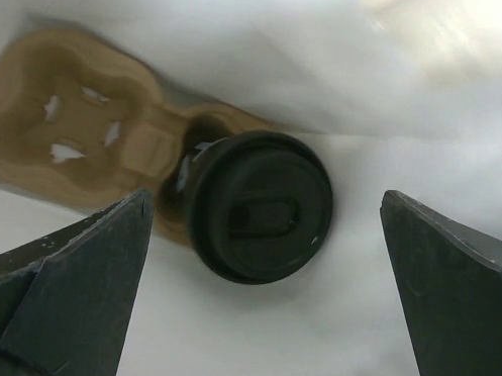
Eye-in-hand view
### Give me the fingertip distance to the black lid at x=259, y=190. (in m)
0.077

